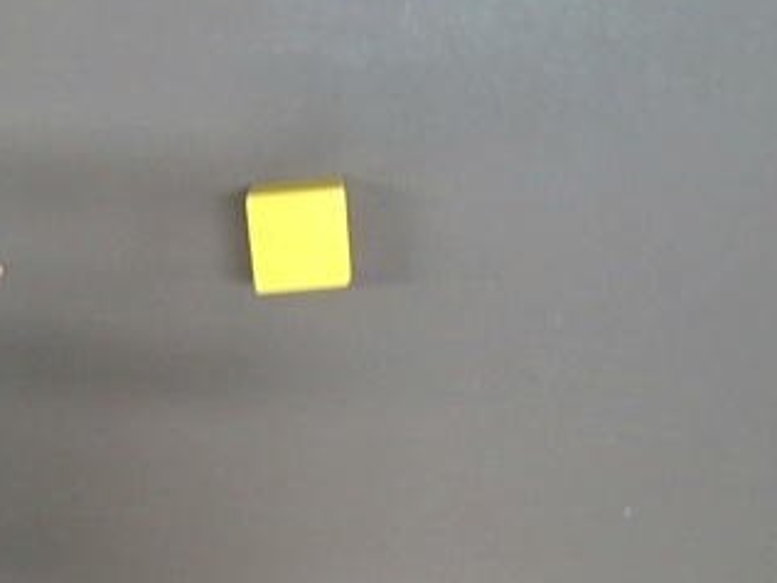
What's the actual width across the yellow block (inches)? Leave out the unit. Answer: 2.0
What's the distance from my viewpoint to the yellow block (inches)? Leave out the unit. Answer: 18.8
